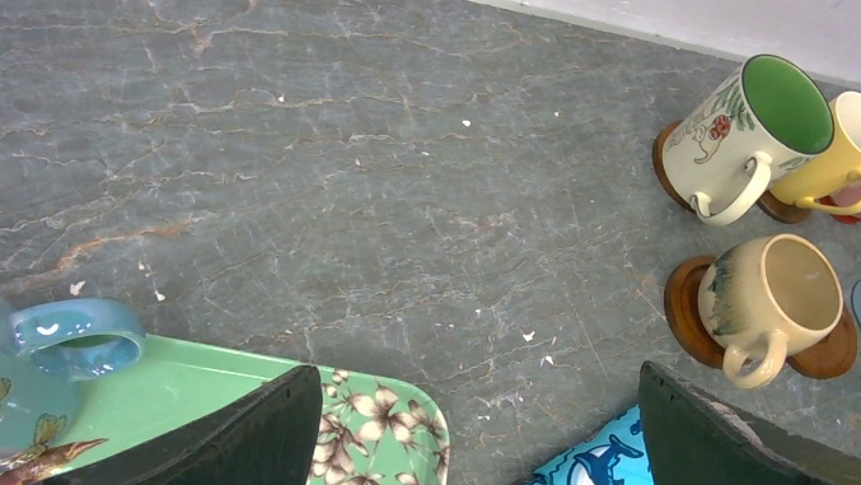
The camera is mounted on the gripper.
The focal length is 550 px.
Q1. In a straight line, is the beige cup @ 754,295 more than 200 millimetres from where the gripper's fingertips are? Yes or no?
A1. Yes

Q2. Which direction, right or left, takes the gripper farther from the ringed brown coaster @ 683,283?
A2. Left

